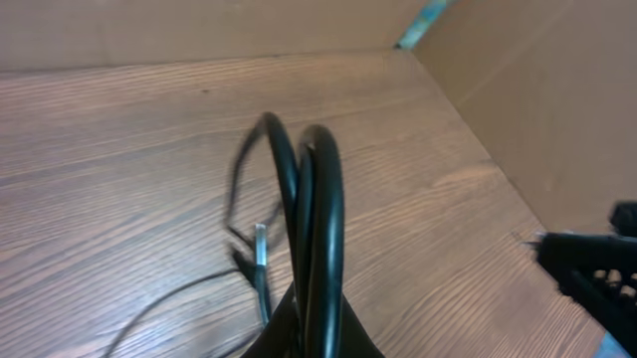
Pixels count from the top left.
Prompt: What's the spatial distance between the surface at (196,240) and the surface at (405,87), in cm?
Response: approx. 61.9 cm

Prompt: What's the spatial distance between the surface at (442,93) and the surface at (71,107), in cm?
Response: approx. 80.2 cm

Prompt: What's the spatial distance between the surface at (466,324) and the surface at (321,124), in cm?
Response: approx. 43.2 cm

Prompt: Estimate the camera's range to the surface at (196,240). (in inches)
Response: approx. 17.0 in

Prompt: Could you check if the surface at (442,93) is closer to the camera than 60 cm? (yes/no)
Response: no

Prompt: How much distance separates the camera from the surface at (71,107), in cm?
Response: approx. 45.1 cm

